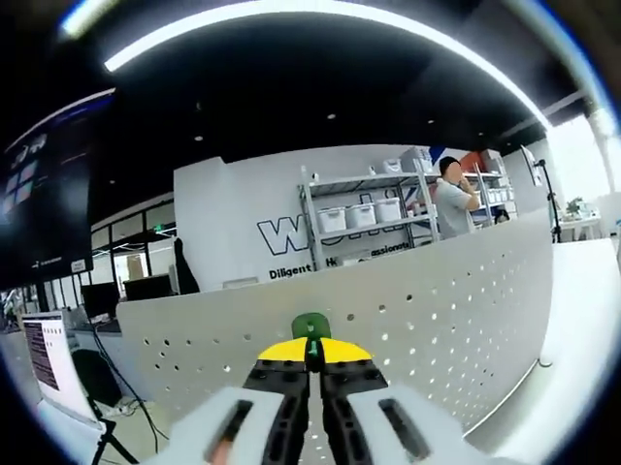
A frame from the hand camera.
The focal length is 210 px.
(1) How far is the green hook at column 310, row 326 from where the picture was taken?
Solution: Around 0.12 meters.
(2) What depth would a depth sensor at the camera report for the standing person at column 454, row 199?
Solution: Around 1.36 meters.
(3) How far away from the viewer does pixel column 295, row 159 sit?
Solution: Around 2.79 meters.
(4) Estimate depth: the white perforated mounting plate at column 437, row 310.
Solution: Around 0.15 meters.
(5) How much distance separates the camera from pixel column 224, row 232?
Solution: Around 2.53 meters.
